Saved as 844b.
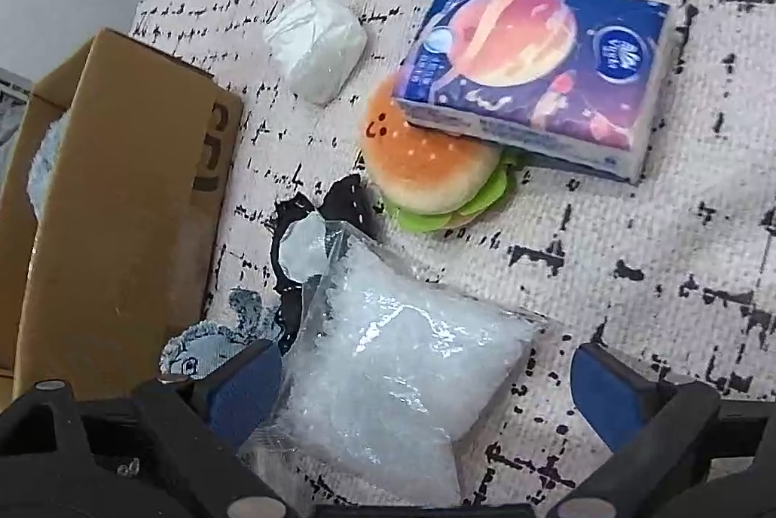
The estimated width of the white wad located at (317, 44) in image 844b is 4 centimeters.
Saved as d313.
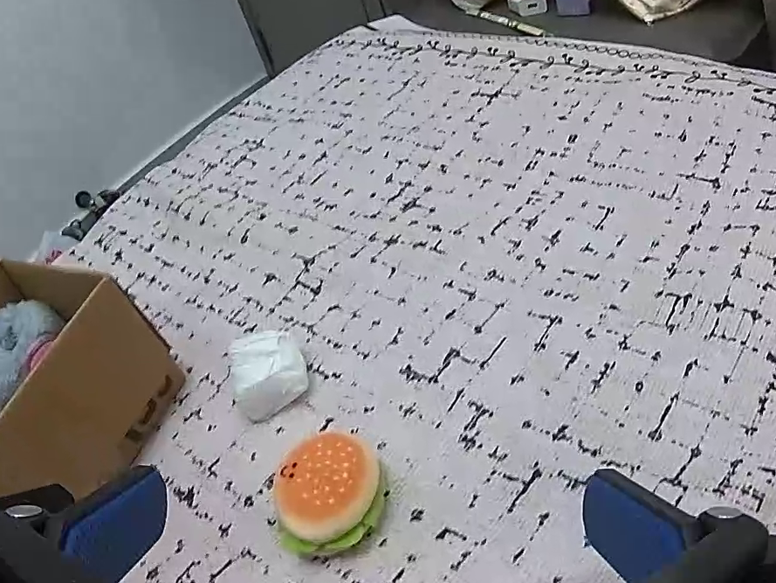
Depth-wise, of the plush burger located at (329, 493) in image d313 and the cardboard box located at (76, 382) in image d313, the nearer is the plush burger.
